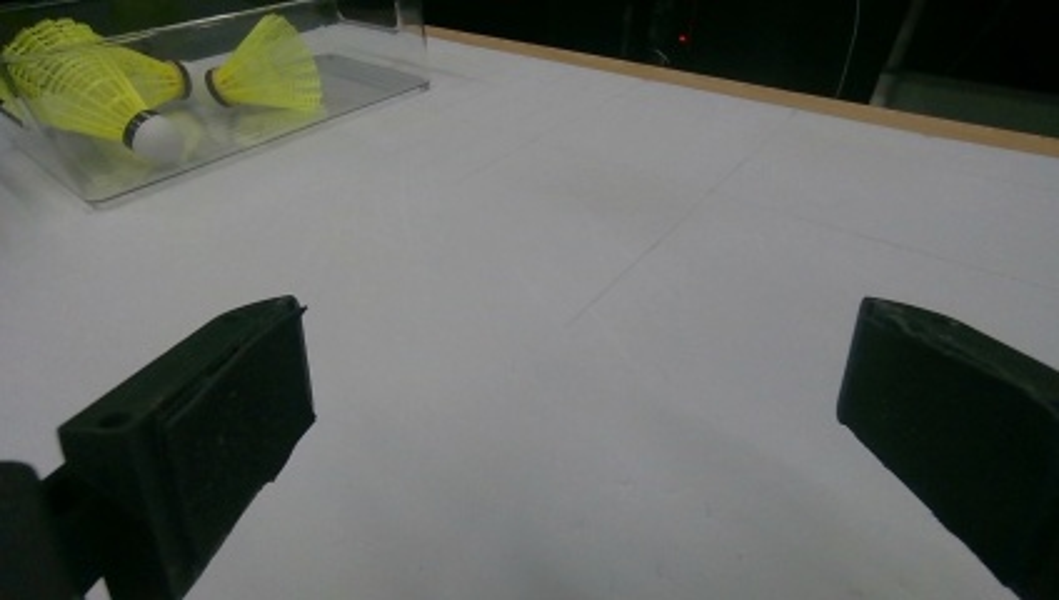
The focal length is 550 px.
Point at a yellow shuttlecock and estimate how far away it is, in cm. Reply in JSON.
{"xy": [270, 76], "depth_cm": 32.9}
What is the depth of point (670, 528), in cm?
14.7
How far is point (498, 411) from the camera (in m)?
0.18
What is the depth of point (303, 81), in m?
0.35
